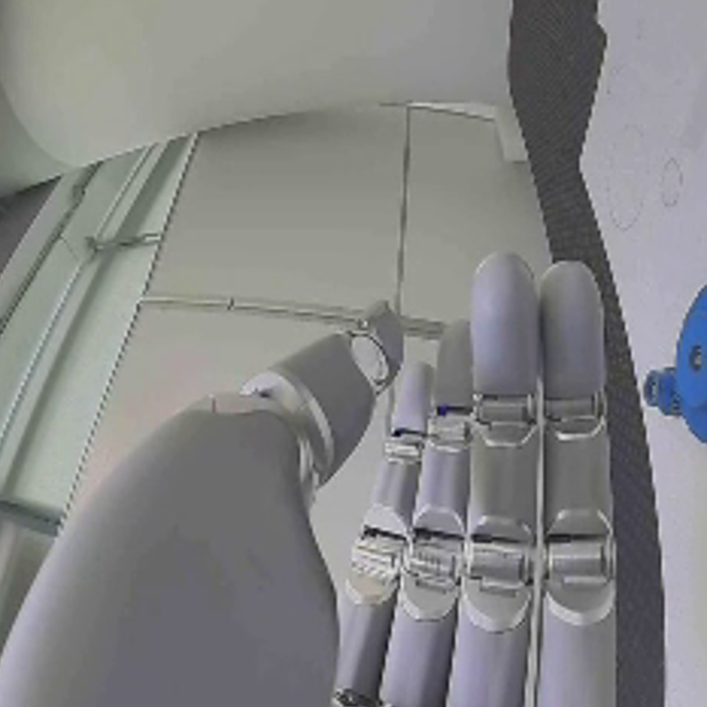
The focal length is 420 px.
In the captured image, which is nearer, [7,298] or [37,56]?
[37,56]

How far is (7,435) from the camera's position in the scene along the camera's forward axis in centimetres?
123.4

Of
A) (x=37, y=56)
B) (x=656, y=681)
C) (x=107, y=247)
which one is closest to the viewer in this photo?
(x=656, y=681)

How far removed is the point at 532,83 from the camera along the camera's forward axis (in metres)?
0.481

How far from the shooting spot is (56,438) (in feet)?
4.084

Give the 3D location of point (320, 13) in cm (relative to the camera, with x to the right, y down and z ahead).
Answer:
(-7.0, -76.8, 105.2)

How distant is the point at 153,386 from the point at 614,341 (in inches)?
43.28

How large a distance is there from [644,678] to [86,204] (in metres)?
2.403

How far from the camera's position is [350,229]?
1340 millimetres

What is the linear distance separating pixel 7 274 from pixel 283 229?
1097 mm

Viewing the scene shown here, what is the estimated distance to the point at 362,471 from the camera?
942mm

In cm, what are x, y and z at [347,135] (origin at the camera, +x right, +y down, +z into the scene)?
(-1.1, -69.0, 158.3)

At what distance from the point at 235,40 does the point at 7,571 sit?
1.508 m

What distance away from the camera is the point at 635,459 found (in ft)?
0.799

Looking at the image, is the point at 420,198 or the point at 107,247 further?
the point at 107,247

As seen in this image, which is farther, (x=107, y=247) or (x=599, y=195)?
(x=107, y=247)

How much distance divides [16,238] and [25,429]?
2.093ft

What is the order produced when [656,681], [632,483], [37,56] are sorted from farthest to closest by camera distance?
[37,56]
[632,483]
[656,681]

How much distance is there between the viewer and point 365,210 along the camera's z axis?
1.380 m

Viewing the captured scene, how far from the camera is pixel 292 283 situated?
123.7 centimetres

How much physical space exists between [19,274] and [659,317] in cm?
194.3

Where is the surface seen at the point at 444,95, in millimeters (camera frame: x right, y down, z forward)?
(298, -670, 1267)

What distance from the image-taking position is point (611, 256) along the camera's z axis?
11.25 inches
